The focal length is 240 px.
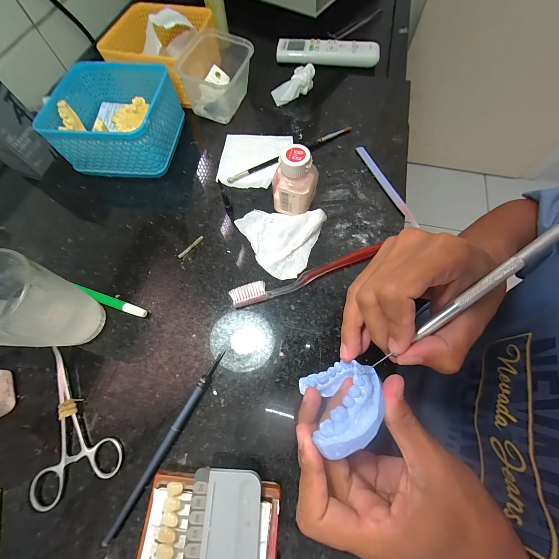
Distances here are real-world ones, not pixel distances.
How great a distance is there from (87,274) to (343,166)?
33.3 cm

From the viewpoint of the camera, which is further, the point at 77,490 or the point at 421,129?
the point at 421,129

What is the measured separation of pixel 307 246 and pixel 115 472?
0.267 metres

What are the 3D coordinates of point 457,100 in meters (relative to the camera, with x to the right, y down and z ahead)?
(0.734, -0.736, 1.005)

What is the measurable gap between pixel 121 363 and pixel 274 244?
193mm

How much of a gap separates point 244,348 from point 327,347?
80mm

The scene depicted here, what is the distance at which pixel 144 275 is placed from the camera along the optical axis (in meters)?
0.269

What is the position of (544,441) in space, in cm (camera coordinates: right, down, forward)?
(20.7, 12.6, 19.0)

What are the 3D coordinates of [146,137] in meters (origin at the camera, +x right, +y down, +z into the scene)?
(-0.151, -0.161, 0.277)

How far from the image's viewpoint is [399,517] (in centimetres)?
13.2

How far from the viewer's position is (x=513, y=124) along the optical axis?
1.116 meters

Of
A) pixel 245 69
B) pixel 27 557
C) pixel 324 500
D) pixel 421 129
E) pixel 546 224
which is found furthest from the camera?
pixel 421 129

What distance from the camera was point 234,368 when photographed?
0.229 metres

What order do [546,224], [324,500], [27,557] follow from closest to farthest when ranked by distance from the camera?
[324,500] → [27,557] → [546,224]

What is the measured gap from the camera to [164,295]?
26.0cm

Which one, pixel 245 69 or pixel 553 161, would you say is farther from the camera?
pixel 553 161

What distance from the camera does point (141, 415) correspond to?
0.217 meters

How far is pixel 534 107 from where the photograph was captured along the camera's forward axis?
3.507 ft

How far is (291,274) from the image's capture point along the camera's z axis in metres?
0.262

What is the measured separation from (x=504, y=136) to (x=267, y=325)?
159.3cm

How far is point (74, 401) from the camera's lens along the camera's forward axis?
0.218 m

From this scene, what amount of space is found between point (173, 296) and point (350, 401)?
19.8 cm
